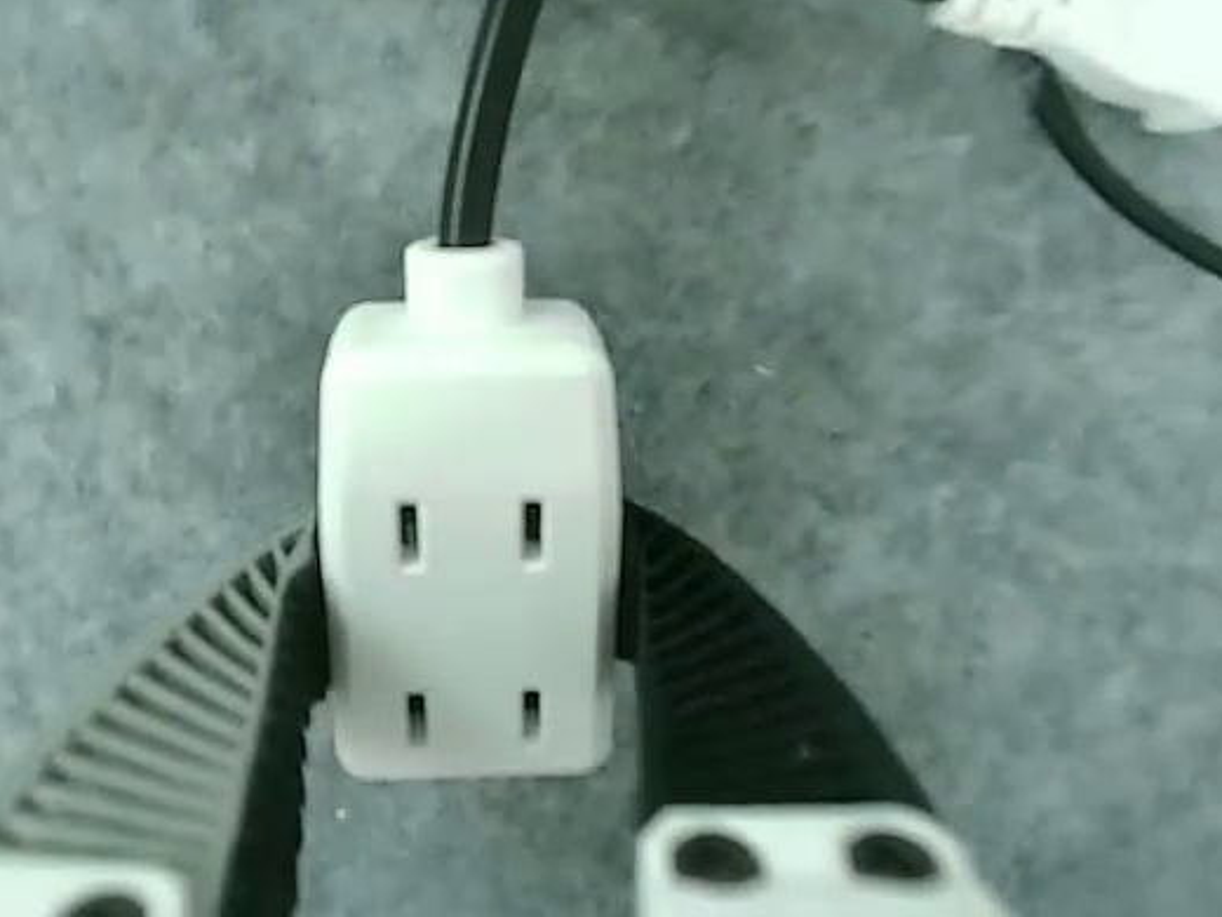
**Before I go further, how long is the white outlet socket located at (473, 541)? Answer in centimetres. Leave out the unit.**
5.6

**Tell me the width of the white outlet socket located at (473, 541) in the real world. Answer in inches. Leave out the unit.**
1.2

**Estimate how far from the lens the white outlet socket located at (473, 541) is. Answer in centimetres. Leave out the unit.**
10.6

